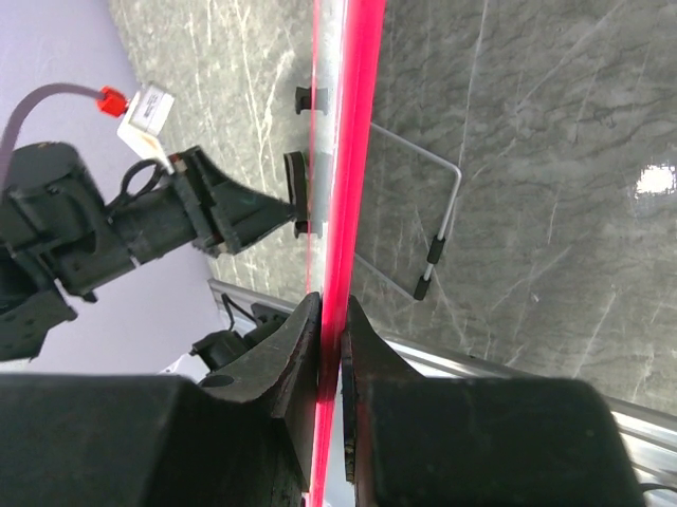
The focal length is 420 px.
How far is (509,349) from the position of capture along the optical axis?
35.1 centimetres

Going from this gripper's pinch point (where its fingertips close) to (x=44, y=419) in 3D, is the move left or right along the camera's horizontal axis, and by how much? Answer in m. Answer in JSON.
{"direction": "left", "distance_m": 0.018}

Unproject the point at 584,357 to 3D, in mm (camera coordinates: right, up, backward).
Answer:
(174, -78, -302)

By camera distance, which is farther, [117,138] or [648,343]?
[117,138]

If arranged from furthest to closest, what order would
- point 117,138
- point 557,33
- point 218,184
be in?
1. point 117,138
2. point 218,184
3. point 557,33

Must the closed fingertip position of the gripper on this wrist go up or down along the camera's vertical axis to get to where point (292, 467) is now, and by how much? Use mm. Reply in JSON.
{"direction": "down", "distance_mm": 16}

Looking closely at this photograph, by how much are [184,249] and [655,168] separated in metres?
0.798

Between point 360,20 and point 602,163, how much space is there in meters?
0.227

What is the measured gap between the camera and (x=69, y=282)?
1.035 feet

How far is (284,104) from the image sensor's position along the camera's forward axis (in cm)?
44.6

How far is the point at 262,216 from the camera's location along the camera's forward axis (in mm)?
398

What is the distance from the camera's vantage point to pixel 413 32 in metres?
0.300

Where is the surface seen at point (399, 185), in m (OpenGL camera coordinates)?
(0.047, 0.059, -0.370)

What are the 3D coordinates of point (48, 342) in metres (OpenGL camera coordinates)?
(-0.522, -0.160, -0.719)

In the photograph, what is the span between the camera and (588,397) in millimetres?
34

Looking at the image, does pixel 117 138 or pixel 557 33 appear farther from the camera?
pixel 117 138

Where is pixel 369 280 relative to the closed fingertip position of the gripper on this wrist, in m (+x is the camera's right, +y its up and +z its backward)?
(0.030, -0.014, -0.310)

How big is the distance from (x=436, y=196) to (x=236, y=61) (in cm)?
30.1

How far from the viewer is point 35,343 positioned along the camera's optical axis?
32.1cm

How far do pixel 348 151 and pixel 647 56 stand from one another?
0.212 meters

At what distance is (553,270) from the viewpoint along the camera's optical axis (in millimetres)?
293

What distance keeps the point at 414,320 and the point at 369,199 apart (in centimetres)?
13.4

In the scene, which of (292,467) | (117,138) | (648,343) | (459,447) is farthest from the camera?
(117,138)

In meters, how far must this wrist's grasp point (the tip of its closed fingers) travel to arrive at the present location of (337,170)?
0.070

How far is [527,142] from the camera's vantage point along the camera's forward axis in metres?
0.271

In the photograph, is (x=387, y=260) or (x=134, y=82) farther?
(x=134, y=82)

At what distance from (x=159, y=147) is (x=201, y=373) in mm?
337
